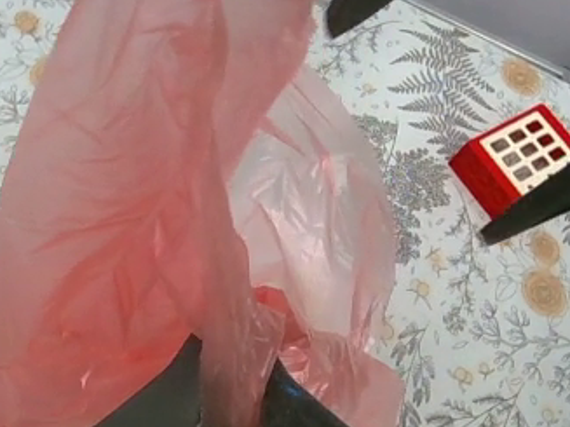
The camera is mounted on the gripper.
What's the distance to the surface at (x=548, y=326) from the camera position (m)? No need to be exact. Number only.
0.52
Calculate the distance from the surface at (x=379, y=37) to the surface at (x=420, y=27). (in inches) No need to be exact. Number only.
2
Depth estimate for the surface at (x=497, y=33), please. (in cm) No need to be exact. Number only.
70
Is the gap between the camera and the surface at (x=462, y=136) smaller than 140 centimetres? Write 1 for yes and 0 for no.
1
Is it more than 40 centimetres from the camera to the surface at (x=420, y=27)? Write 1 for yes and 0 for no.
1
